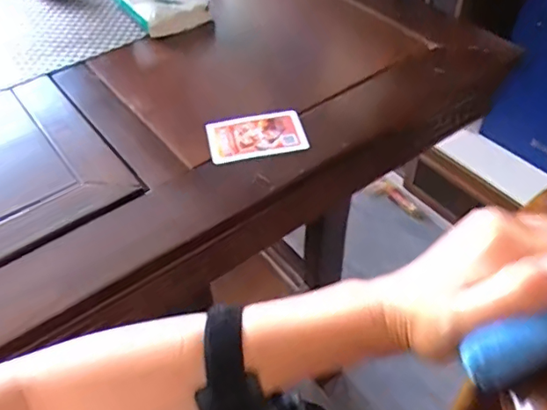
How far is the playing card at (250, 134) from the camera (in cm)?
50.4
